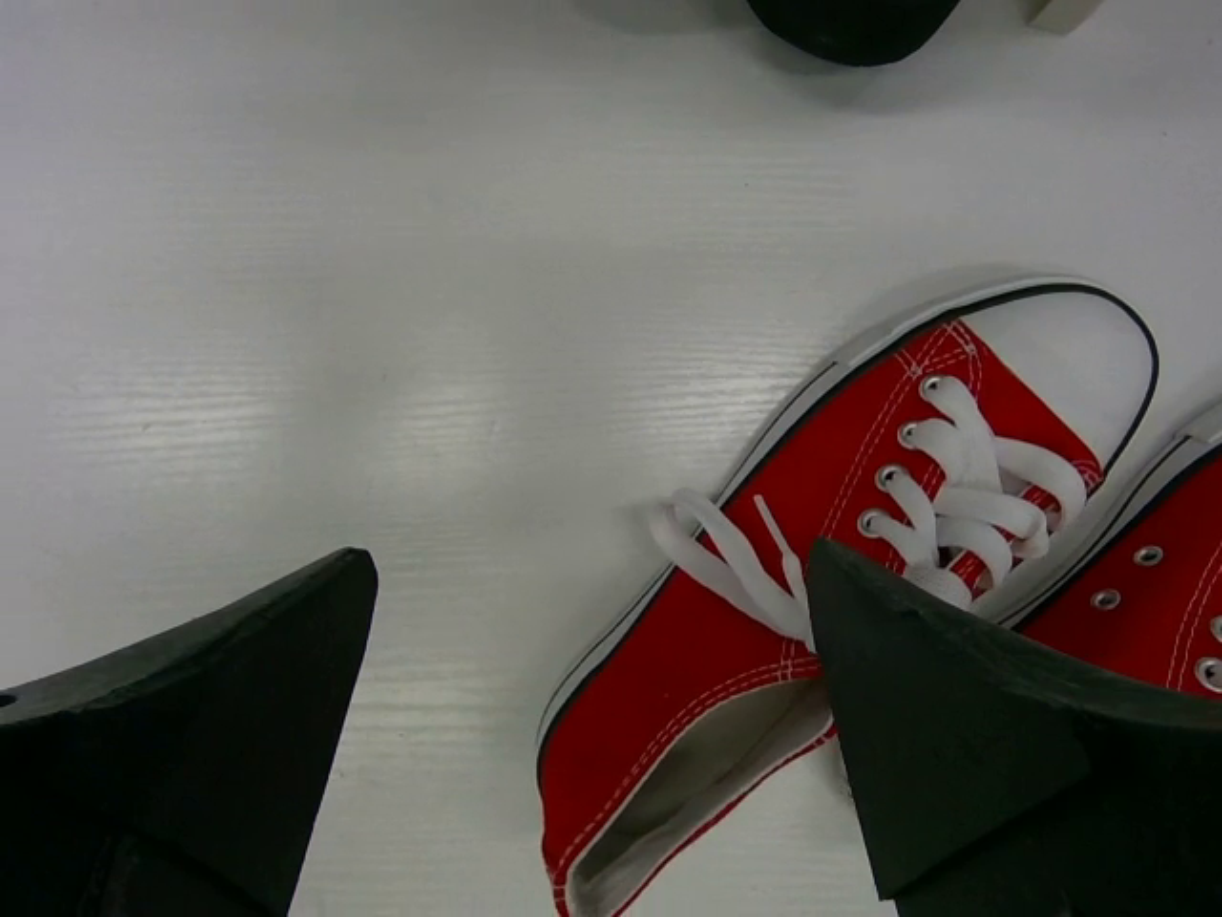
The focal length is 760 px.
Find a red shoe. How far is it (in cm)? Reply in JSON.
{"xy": [697, 698], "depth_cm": 21.4}
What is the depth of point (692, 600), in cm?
23.2
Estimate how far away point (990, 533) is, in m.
0.210
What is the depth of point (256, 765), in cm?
10.1
